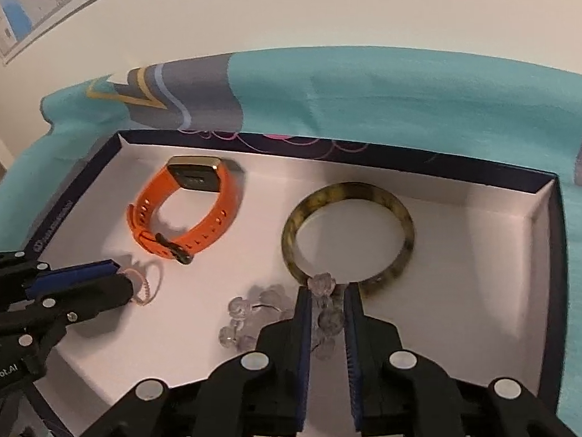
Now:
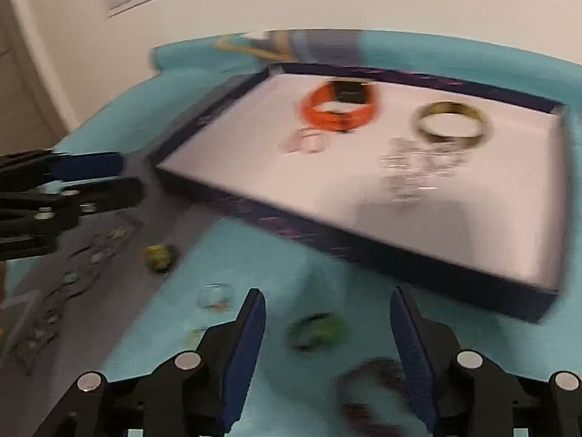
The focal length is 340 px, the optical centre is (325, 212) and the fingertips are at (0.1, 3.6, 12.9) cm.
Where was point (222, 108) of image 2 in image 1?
[59, 219]
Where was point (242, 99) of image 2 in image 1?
[81, 199]
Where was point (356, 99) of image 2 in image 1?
[210, 188]
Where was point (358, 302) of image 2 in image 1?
out of view
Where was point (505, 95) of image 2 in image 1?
[441, 165]
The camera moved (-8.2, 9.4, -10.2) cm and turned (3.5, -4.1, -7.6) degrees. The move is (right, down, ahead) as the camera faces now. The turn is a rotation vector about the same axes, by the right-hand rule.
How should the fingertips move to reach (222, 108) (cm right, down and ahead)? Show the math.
In image 1: (59, 219)
Lens distortion: too large to triangulate
Depth: about 30.8 cm
Right of the camera: about -10.0 cm
Down from the camera: about -10.1 cm
Offset = (right, down, depth) - fingertips = (-10.0, -10.1, 30.8) - (0.1, 3.6, 12.9) = (-10.1, -13.7, 17.9) cm
Between the fingers? no
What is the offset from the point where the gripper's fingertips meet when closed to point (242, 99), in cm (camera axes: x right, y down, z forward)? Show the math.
In image 1: (81, 199)
Lens distortion: too large to triangulate
Depth: about 32.9 cm
Right of the camera: about -8.5 cm
Down from the camera: about -11.6 cm
Offset = (right, down, depth) - fingertips = (-8.5, -11.6, 32.9) - (0.1, 3.6, 12.9) = (-8.6, -15.2, 20.0) cm
Between the fingers? no
